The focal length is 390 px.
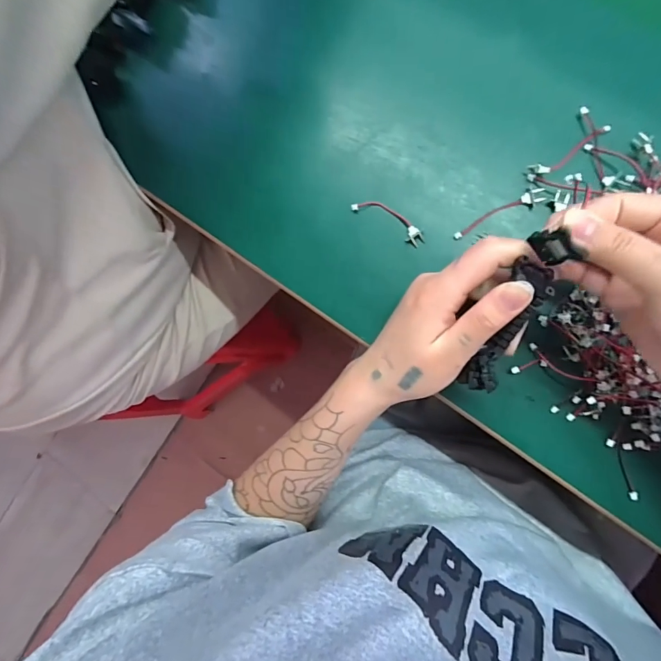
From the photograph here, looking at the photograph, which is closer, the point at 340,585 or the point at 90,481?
the point at 340,585

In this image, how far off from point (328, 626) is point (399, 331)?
164 mm

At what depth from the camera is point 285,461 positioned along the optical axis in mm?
313

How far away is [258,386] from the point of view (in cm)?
115.7

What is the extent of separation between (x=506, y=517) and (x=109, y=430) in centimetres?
121.0

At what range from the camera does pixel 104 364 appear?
43.6 cm

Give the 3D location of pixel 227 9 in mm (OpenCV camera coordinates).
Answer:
(-96, -299, 367)

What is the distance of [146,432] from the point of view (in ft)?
4.091

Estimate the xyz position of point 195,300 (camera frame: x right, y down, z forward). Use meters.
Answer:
(-0.171, -0.038, 0.498)

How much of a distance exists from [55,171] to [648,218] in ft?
1.268

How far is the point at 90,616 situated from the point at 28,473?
141.5 cm

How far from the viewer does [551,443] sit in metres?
0.291

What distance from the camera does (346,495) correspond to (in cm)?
41.5

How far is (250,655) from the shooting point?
6.90 inches

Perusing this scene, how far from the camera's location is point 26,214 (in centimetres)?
28.8

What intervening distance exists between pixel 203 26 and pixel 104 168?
0.167 m

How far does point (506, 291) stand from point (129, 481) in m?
1.361

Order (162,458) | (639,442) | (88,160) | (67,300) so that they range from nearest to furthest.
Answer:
(639,442), (88,160), (67,300), (162,458)

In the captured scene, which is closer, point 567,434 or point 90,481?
point 567,434

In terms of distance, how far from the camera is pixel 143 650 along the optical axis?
0.175 meters

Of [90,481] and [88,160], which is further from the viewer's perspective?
[90,481]

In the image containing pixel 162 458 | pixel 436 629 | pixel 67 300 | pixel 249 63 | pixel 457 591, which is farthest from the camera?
pixel 162 458

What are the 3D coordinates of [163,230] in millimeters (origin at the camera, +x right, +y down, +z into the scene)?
(-173, -104, 410)
